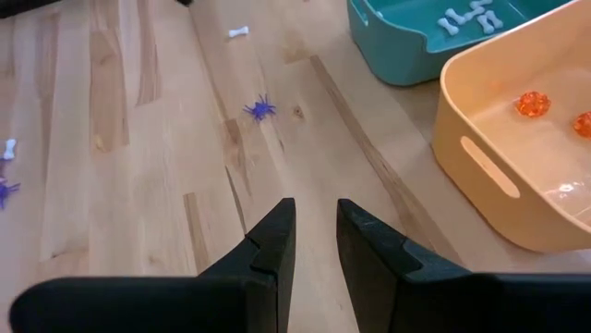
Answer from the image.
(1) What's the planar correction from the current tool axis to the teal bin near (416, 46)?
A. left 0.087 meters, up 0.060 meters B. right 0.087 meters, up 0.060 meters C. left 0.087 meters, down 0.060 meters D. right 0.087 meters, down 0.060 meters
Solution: B
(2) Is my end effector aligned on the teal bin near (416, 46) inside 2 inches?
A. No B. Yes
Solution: A
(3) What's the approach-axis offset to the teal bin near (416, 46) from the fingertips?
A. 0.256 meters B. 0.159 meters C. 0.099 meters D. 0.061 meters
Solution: B
